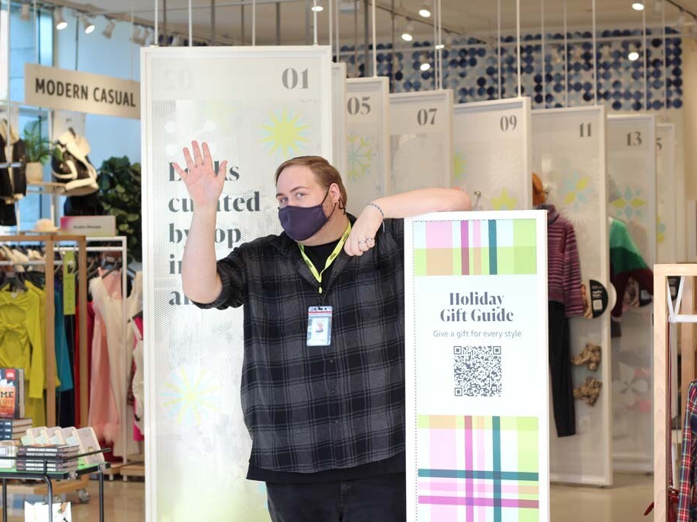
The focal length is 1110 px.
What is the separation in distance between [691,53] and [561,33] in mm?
1259

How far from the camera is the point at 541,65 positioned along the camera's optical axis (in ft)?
35.8

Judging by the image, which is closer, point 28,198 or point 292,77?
point 292,77

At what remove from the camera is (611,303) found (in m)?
7.36

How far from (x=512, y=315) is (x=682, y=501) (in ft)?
3.11

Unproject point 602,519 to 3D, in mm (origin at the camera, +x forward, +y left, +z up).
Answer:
(6374, -1468, -1492)

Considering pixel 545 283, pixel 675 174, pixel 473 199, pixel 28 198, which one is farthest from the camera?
pixel 28 198

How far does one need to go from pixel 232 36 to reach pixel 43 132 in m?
2.16

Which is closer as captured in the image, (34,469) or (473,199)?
(34,469)

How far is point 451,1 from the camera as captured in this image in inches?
380

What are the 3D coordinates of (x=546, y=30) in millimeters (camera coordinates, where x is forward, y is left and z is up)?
(10830, -1941, 2258)

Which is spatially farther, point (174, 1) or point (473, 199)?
point (174, 1)

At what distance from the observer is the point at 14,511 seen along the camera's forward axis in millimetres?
6743

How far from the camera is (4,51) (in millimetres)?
10374

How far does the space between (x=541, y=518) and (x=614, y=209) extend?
5.41 meters

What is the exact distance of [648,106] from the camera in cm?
1057

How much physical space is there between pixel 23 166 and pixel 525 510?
6.84 meters

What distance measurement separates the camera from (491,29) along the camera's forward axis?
10.8 m

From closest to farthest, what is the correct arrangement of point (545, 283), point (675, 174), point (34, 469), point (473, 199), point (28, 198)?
point (545, 283) → point (34, 469) → point (473, 199) → point (675, 174) → point (28, 198)

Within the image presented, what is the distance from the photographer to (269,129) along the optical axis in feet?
13.9

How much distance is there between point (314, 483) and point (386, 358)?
0.41 metres

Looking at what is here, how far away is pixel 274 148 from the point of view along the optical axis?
4.23 m

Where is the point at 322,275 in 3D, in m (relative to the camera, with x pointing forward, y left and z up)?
(3.18, 0.07, -0.04)
